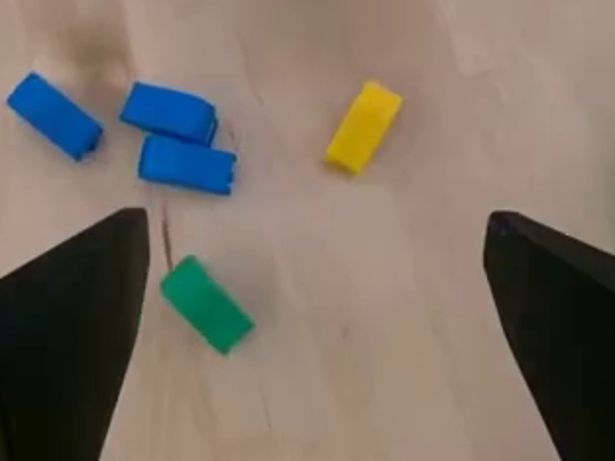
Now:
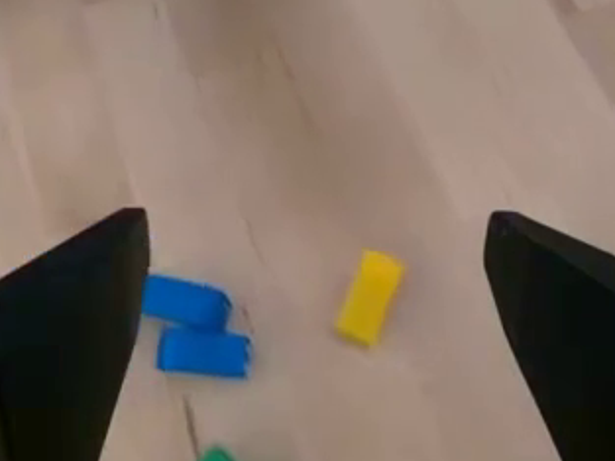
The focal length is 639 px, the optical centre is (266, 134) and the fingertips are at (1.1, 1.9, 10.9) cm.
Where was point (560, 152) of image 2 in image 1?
[567, 14]
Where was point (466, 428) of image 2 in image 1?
[442, 260]
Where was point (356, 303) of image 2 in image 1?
[348, 133]
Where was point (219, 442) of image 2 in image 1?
[195, 254]
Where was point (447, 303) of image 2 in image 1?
[437, 143]
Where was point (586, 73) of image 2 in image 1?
out of view
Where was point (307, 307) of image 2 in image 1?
[297, 129]
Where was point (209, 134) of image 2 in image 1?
out of view
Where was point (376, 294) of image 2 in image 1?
[369, 127]
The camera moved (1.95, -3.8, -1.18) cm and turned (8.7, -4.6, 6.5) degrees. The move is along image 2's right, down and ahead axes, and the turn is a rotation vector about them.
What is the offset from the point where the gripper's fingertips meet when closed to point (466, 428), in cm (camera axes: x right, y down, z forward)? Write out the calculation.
In image 1: (442, 260)
Lens distortion: small
Corrected for the turn = (442, 260) rotated by (-8.7, 4.6, -6.5) degrees = (527, 344)
Parallax in y = 344 - 428 = -84 px
Pixels from centre = 344 - 134 = 210 px
Depth = (focal length × move down - pixels from centre × move ahead) / parallax = (639 × (-3.8) - 210 × (-1.18)) / (-84) = (-2428.2 - (-247.8)) / (-84) = -2180.4 / (-84) = 26.0 cm
Right of the camera ≈ 8.2 cm
Down from the camera ≈ 12.1 cm
From the fingertips = (right, down, depth) - fingertips = (8.2, 12.1, 26.0) - (1.1, 1.9, 10.9) = (7.1, 10.2, 15.1) cm
Would closing now pinch that exact spot? no
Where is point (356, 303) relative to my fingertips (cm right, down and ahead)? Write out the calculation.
In image 1: (348, 133)
Lens distortion: small
Corrected for the turn = (348, 133) rotated by (-8.7, 4.6, -6.5) degrees = (407, 219)
Parallax in y = 219 - 303 = -84 px
Pixels from centre = 219 - 134 = 85 px
Depth = (focal length × move down - pixels from centre × move ahead) / parallax = (639 × (-3.8) - 85 × (-1.18)) / (-84) = (-2428.2 - (-100.3)) / (-84) = -2327.9 / (-84) = 27.7 cm
Right of the camera = (x - centre x) × depth / focal length = (356 - 266) × 27.7 / 639 = 3.9 cm
Down from the camera = (y - centre y) × depth / focal length = (303 - 134) × 27.7 / 639 = 7.3 cm
From the fingertips = (right, down, depth) - fingertips = (3.9, 7.3, 27.7) - (1.1, 1.9, 10.9) = (2.8, 5.4, 16.8) cm
Would closing now pinch that exact spot? no
